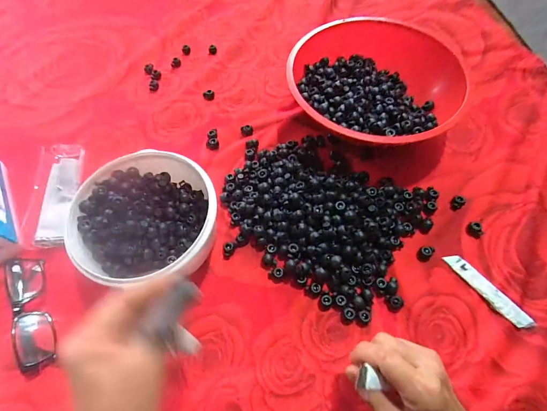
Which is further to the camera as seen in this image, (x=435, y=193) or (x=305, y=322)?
(x=435, y=193)

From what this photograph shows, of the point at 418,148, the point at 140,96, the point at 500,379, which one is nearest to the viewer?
the point at 500,379

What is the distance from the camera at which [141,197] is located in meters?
0.374

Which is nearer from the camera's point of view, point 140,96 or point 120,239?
point 120,239

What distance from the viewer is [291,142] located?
45.8 cm

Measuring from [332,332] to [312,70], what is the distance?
0.360 meters

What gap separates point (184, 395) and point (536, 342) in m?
0.377

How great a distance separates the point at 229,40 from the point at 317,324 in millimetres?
532

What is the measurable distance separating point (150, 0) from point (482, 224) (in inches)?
30.16

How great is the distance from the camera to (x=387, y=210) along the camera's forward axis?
15.23 inches

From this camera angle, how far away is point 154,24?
0.621 m

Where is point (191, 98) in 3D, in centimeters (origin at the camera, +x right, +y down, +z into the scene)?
(-14.1, -18.2, 52.3)

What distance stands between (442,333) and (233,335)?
233 millimetres

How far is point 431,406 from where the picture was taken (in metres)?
0.234

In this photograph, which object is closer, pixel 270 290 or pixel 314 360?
pixel 314 360

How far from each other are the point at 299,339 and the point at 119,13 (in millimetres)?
719

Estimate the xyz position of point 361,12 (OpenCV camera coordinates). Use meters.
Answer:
(0.183, -0.400, 0.632)

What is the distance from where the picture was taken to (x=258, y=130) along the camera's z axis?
48.2cm

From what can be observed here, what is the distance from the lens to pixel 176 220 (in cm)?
38.2

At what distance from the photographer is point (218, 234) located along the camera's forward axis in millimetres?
402

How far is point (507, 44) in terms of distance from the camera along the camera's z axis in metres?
0.563

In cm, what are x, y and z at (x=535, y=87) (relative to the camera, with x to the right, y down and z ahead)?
(43.9, -19.8, 51.1)

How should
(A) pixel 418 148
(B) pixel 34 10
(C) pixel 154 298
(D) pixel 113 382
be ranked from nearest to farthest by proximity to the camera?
(D) pixel 113 382
(C) pixel 154 298
(A) pixel 418 148
(B) pixel 34 10
